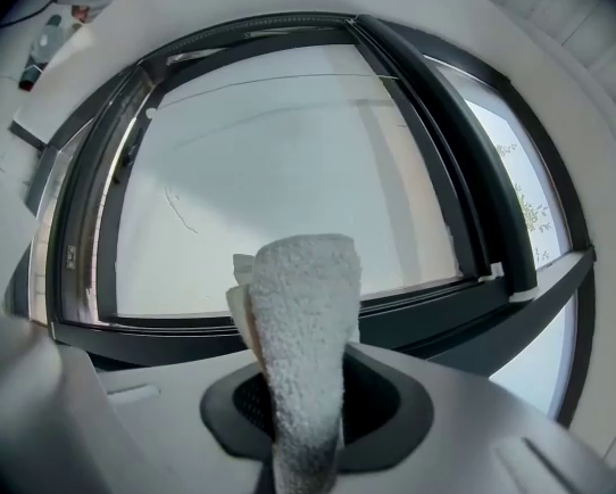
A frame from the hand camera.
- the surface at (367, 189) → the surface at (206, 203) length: 25.0 cm
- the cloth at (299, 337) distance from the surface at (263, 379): 2.8 cm
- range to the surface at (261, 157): 26.3 cm
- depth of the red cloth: not in the image
